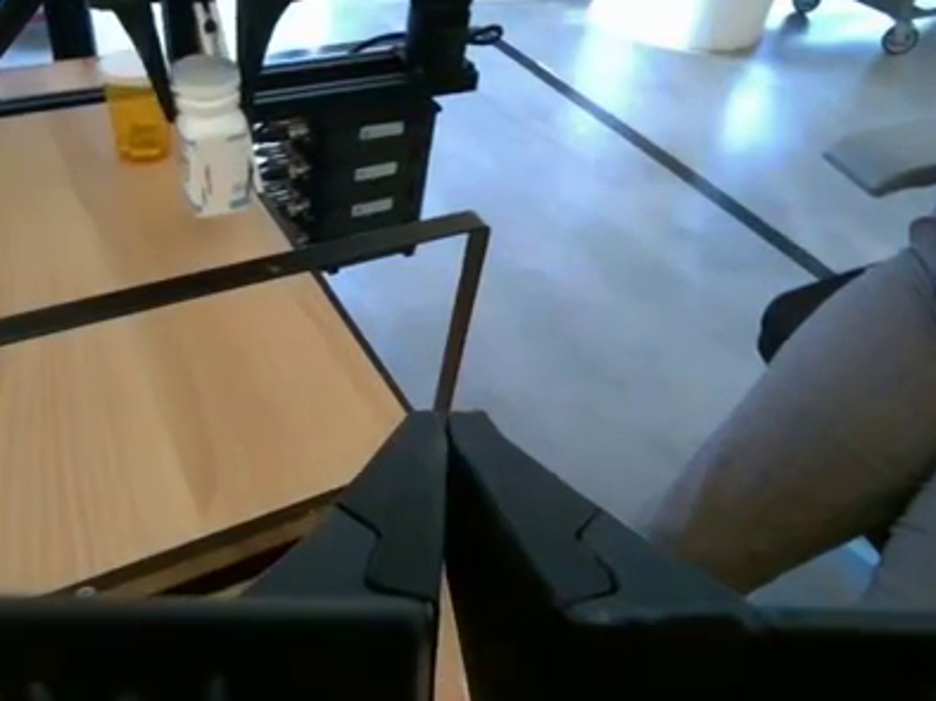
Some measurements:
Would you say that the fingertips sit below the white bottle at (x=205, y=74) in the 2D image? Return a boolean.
True
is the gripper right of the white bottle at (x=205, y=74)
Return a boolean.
True
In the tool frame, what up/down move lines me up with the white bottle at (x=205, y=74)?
3.8 centimeters up
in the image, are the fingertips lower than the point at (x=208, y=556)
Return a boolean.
False
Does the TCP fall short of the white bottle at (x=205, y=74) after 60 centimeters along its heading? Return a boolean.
False
